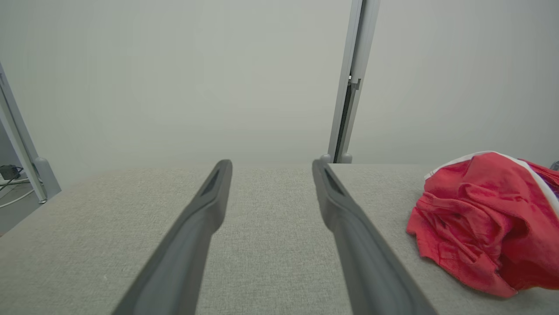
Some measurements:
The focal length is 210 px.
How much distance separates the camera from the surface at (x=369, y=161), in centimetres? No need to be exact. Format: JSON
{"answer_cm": 81}
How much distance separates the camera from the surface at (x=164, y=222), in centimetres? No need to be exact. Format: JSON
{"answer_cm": 28}
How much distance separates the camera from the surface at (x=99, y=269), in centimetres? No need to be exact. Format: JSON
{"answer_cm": 22}
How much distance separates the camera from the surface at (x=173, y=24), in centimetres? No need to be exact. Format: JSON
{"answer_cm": 57}
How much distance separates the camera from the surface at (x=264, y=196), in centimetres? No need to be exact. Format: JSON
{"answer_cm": 34}
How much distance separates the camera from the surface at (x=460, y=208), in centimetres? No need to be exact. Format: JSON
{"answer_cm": 22}
